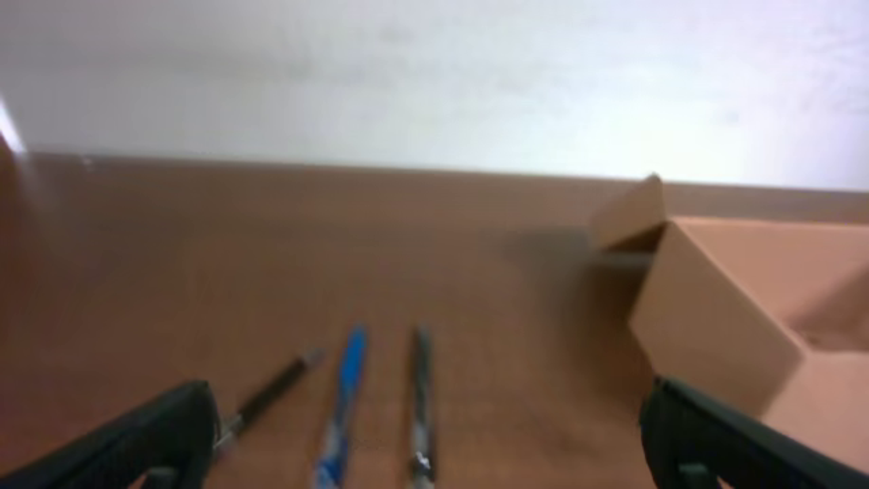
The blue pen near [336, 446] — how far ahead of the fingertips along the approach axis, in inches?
The fingertips would come level with the blue pen near [336, 446] after a forward move of 4.1in.
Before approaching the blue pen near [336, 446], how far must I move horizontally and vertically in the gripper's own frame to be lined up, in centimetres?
Aligning the claw with the blue pen near [336, 446] in the gripper's frame takes 5.6cm to the left and 14.2cm down.
